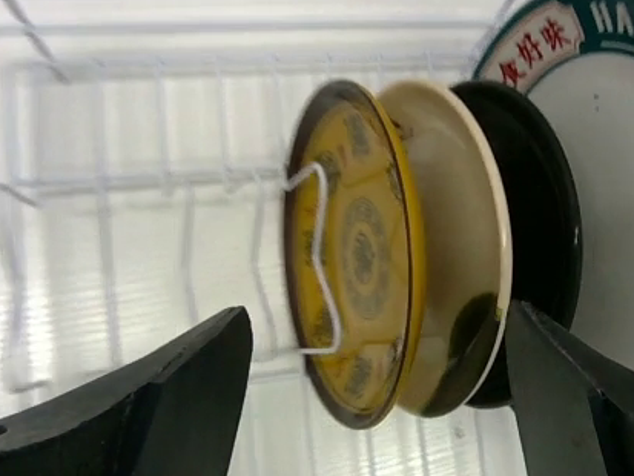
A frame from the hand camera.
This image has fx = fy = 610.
- From the camera's view, is the dark plate near column 538, row 180 to the right of my hand? Yes or no?
= yes
- which way would the small beige plate near column 452, row 161 have to go, left or right, to be in the middle of the frame horizontally?
= left
